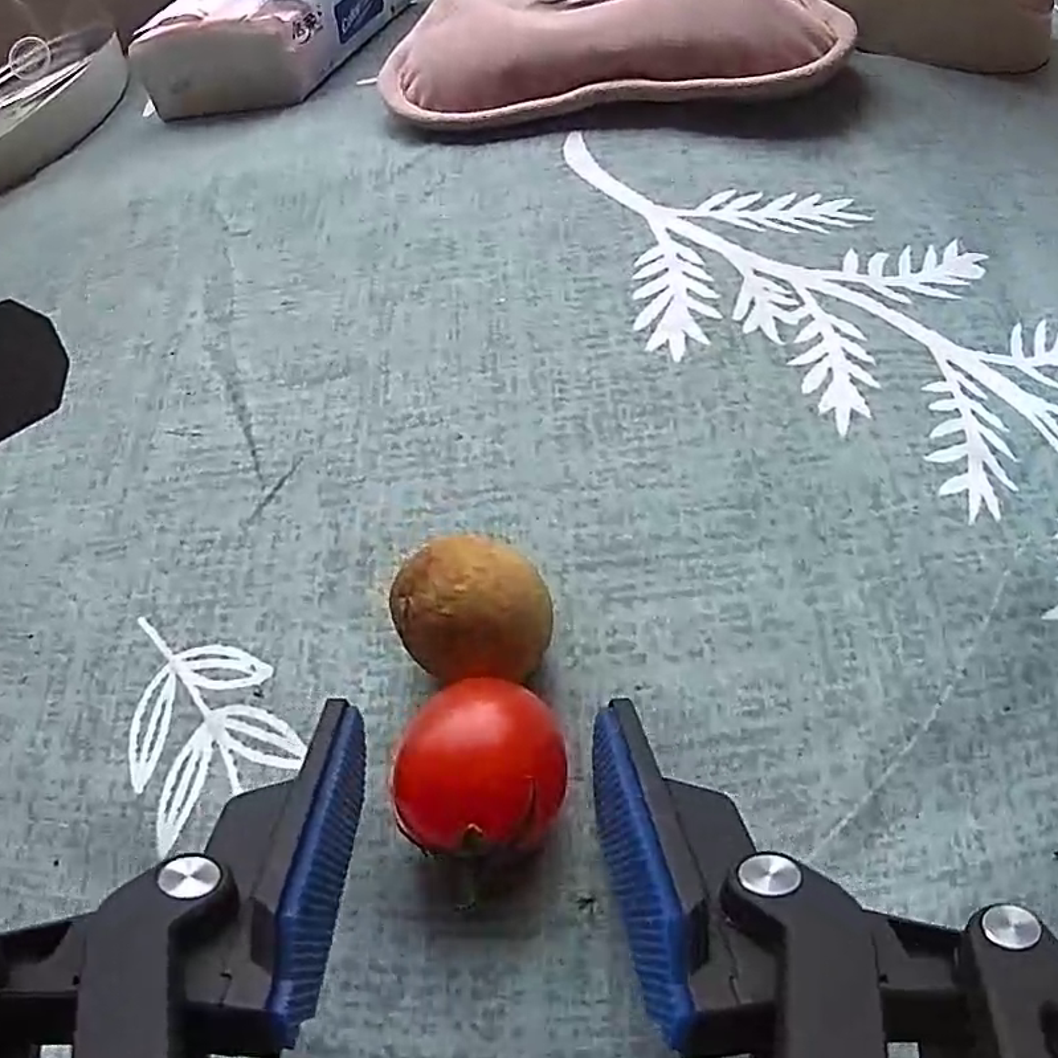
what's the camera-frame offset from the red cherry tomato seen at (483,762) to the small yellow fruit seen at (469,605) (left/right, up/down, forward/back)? Left by 0.1 inches; up by 0.8 inches; forward by 0.7 inches.
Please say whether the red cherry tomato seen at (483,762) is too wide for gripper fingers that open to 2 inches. No.
